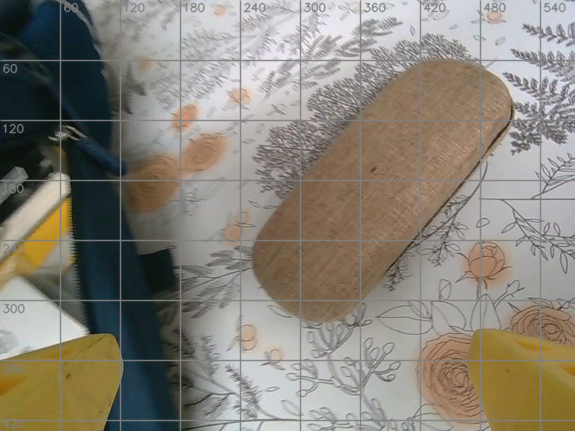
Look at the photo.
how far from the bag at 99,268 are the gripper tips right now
Around 11.3 cm

